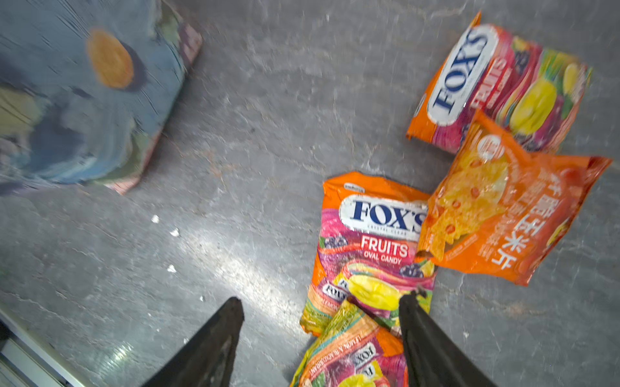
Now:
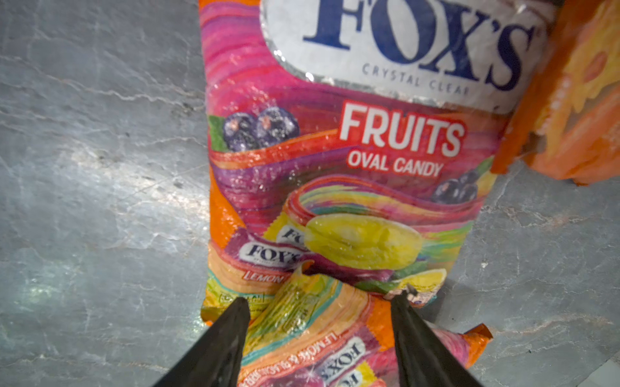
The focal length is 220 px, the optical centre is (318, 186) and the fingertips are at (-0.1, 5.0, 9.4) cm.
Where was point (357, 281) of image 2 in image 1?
[374, 316]
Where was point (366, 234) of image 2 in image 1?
[374, 286]
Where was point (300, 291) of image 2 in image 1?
[345, 309]
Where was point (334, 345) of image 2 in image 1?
[359, 343]
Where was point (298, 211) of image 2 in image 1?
[346, 272]
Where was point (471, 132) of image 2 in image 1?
[410, 248]
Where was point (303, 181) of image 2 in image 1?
[348, 260]
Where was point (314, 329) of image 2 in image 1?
[350, 331]
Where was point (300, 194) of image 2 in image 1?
[347, 265]
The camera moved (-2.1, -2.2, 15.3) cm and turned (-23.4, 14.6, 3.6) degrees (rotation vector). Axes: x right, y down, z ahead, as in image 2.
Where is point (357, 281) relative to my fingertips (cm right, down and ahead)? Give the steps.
Same point in image 1: (374, 316)
Lens distortion: small, but non-square pixels can throw off triangulation
Estimated depth ≈ 10.7 cm
Right of the camera ≈ 1.9 cm
Down from the camera ≈ 4.4 cm
From the fingertips = (right, down, depth) - fingertips = (1.9, 4.4, 10.7) - (-0.1, 5.0, 9.4) = (2.0, -0.6, 1.3) cm
Between the fingers? maybe
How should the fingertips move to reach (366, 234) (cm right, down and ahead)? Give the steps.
Same point in image 1: (374, 286)
Lens distortion: small
Corrected for the turn = (374, 286) rotated by (23.4, -14.6, -3.6) degrees = (317, 187)
Disparity in x = 317 - 366 = -49 px
Pixels from centre = 317 - 318 = -1 px
Depth = (focal length · move right - pixels from centre · move ahead) / disparity = (220 · (-2.1) - (-1) · 15.3) / (-49) = (-462 - (-15.3)) / (-49) = -446.7 / (-49) = 9.1 cm
Right of the camera = (x - centre x) · depth / focal length = (366 - 318) · 9.1 / 220 = 2.0 cm
Down from the camera = (y - centre y) · depth / focal length = (234 - 186) · 9.1 / 220 = 2.0 cm
From the fingertips = (right, down, depth) - fingertips = (2.0, 2.0, 9.1) - (-0.1, 5.0, 9.4) = (2.1, -3.0, -0.3) cm
Between the fingers? no
